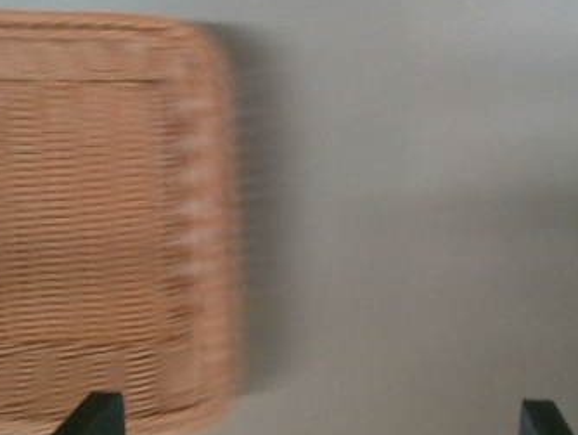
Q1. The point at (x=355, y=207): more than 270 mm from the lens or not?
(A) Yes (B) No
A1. (A) Yes

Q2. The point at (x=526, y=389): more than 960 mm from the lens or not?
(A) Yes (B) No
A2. (B) No

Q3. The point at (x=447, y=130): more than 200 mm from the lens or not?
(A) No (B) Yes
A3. (B) Yes

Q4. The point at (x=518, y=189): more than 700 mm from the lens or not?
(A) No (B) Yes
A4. (A) No

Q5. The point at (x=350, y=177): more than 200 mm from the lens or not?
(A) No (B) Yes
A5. (B) Yes

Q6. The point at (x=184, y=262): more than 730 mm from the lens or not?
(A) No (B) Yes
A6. (A) No

